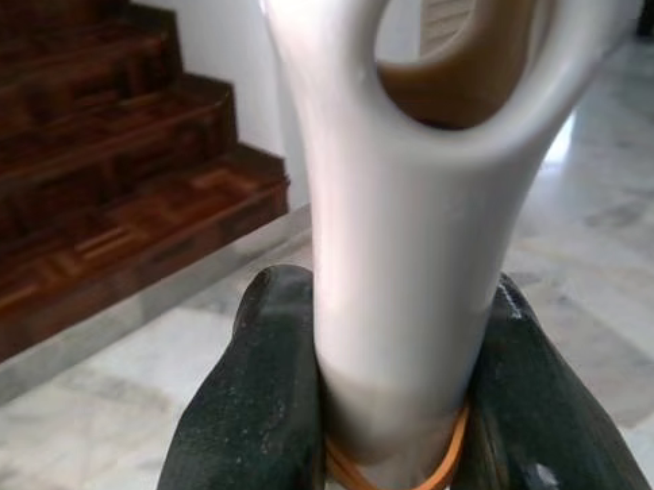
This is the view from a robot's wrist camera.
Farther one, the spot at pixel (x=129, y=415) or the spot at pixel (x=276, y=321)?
The spot at pixel (x=129, y=415).
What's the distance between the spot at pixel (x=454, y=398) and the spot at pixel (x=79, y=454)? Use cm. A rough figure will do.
About 104 centimetres.
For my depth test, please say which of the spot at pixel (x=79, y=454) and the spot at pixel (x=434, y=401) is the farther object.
The spot at pixel (x=79, y=454).
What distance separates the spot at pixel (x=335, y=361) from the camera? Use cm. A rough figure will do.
About 7 centimetres.
